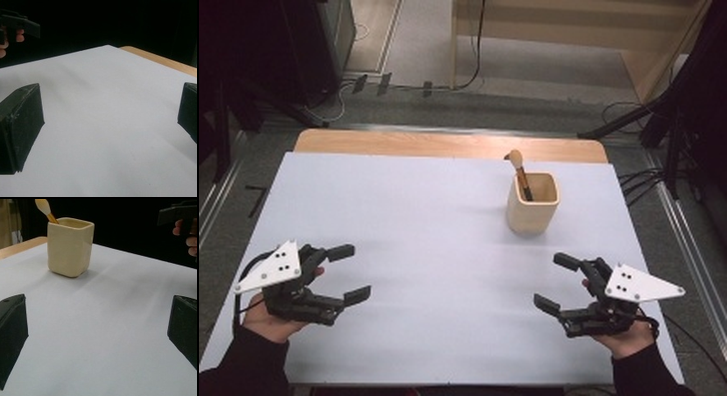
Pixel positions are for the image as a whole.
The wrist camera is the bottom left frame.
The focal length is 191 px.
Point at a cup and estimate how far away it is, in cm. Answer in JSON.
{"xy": [70, 246], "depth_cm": 39.0}
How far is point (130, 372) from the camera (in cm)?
24.2
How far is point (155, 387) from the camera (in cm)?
22.8
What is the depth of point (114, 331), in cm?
30.1
